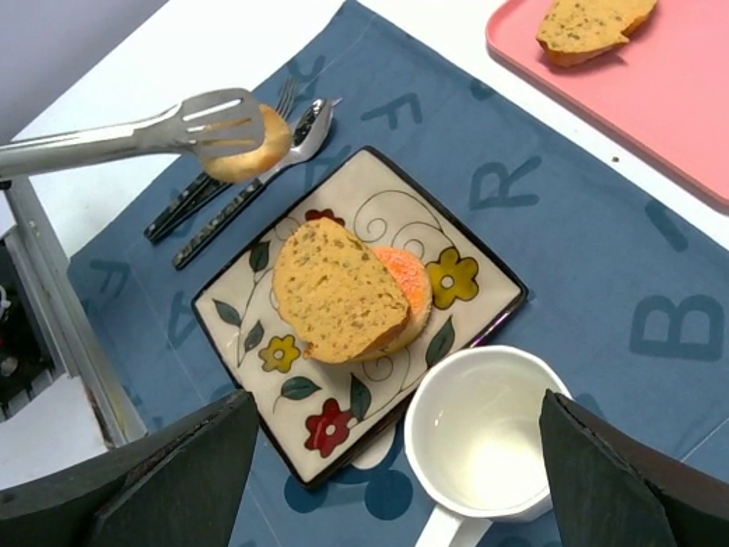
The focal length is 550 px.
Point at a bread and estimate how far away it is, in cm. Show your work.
Location: (339, 297)
Edges: (286, 321), (379, 261)
Size in pixels = sqrt((379 - 286)^2 + (321 - 261)^2) = 111 px
Real size ≈ 7.6 cm
Depth = focal length * real size / size in pixels = 550 * 7.6 / 111 = 37.7 cm
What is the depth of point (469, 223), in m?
0.435
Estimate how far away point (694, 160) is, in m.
0.395
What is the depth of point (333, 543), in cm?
37.7
